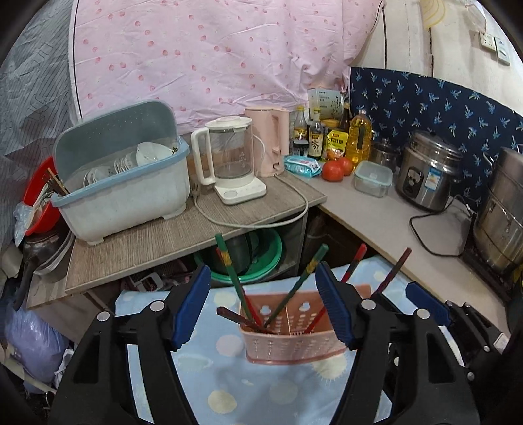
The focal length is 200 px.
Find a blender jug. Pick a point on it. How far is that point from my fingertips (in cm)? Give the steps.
Where the fingertips would meet: at (261, 264), depth ≈ 13.1 cm
Blender jug: at (227, 136), depth ≈ 51.3 cm
Forward = object depth - fingertip depth = 51.3 - 13.1 = 38.2 cm
Right of the fingertips ≈ -9.2 cm
Down from the fingertips ≈ -23.9 cm
Straight-line distance = √(forward² + right² + down²) = √(38.2² + (-9.2)² + (-23.9)²) = 46.0 cm
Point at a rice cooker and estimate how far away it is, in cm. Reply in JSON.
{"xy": [429, 171], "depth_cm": 49.3}
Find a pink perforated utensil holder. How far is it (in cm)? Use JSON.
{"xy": [291, 346], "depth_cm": 21.9}
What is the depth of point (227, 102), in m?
0.675
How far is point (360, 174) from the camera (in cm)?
65.4
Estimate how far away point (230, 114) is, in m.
0.706
